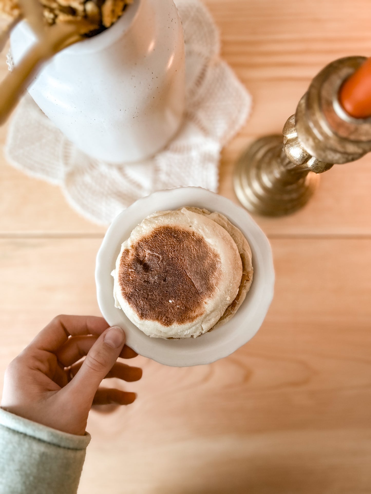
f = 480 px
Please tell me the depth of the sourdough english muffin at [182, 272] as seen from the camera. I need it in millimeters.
374 millimeters

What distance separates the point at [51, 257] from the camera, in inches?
19 inches

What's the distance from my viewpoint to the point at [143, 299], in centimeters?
37 centimeters

